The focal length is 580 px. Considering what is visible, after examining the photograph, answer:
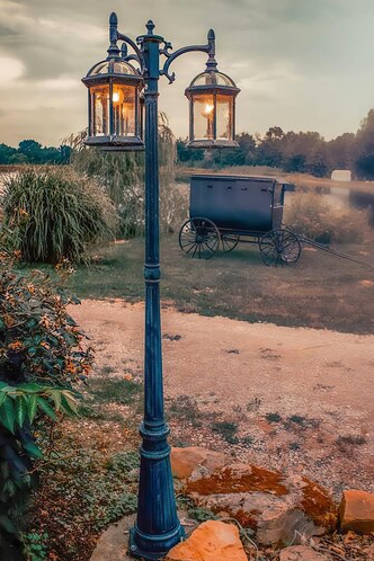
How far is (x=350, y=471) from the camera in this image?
4229 mm

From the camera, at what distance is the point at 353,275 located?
12118mm

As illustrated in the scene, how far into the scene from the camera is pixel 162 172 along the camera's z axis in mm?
17480

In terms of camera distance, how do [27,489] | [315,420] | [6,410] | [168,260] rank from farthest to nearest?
[168,260]
[315,420]
[27,489]
[6,410]

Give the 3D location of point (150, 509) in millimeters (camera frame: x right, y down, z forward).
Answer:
(-192, 1197, 3067)

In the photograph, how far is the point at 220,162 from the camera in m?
24.8

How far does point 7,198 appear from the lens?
11.4 meters

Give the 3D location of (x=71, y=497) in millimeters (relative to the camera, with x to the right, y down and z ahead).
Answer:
(-689, 1292, 3489)

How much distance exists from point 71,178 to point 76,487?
9156 mm

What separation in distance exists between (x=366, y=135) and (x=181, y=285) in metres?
26.4

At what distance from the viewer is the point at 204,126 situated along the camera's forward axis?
11.3 feet

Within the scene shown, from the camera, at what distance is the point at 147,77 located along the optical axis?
2.98 metres

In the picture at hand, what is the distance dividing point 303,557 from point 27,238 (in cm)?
946

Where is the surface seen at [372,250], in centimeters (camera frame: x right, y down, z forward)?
(504, -82, 1579)

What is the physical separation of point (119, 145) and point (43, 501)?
2.09 metres

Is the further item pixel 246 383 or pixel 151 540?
pixel 246 383

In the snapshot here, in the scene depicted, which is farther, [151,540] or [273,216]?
[273,216]

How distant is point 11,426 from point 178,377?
155 inches

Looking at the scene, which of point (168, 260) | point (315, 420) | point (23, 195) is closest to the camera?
point (315, 420)

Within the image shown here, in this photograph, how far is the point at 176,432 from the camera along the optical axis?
4.74m

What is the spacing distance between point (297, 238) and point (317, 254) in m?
1.85

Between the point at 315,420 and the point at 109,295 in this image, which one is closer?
the point at 315,420

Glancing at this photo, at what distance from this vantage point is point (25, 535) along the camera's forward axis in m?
2.98
